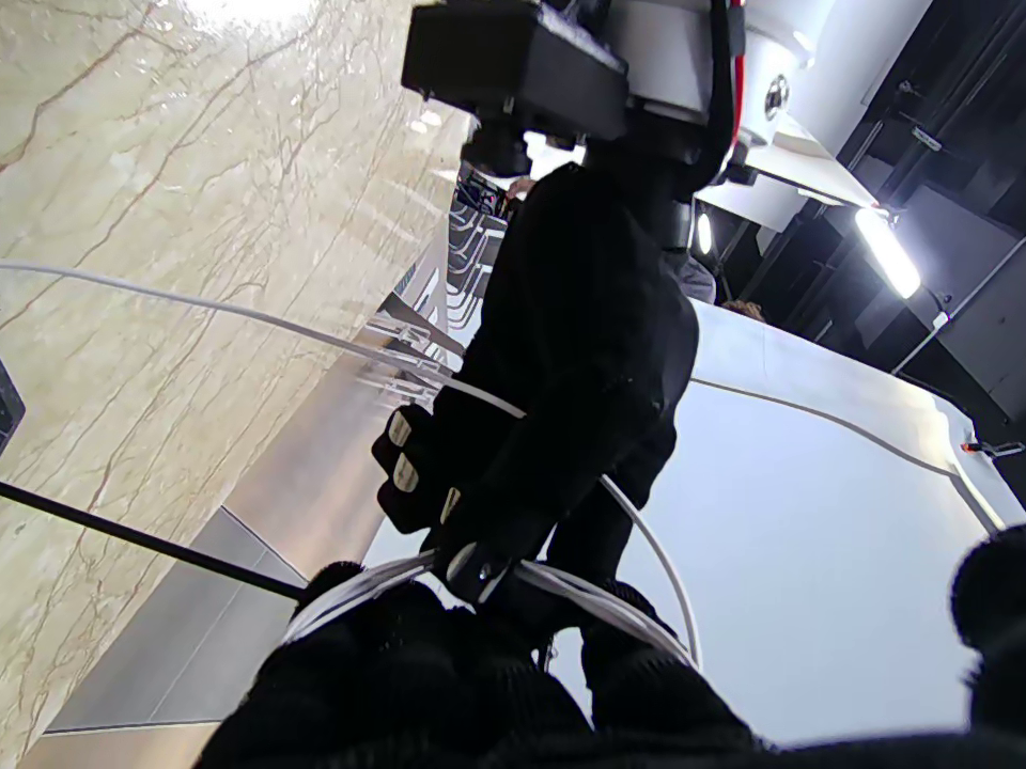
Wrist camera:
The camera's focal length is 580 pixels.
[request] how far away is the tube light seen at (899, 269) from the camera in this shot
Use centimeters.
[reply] about 312.0 centimetres
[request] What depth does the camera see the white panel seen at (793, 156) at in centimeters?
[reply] about 219.6 centimetres
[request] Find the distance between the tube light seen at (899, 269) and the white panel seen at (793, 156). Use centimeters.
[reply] about 140.0 centimetres
